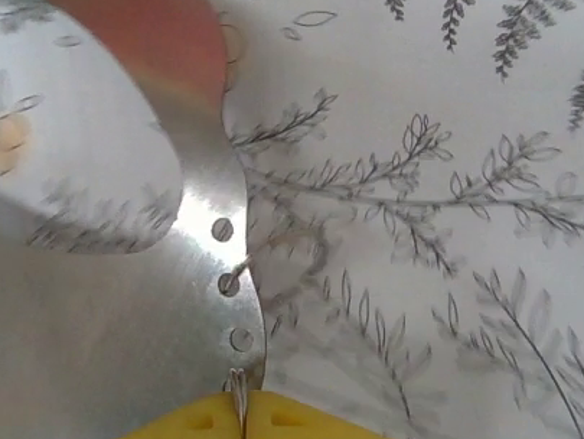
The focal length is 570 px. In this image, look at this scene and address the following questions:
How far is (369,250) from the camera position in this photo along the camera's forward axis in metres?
0.129

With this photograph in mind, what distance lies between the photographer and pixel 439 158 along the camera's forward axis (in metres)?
0.127

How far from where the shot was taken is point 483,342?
0.414ft

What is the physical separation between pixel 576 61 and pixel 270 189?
0.070m

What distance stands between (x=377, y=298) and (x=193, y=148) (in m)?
0.054

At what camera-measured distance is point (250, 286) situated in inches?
5.01

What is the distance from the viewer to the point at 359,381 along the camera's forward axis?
0.426 feet

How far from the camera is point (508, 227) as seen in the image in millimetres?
125

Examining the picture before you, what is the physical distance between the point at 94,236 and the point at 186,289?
0.095ft

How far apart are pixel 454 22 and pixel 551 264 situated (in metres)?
0.056

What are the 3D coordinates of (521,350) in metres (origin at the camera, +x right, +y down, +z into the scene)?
(0.048, 0.028, 0.125)

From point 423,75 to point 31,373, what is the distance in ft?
0.391

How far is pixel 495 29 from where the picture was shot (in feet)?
0.409

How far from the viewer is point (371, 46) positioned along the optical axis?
0.128 meters

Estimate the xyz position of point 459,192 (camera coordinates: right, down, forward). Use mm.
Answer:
(36, -6, 126)

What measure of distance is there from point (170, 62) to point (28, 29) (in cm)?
4.4

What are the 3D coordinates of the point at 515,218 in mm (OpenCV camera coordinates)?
(47, 0, 125)

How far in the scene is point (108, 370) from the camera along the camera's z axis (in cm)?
13.4
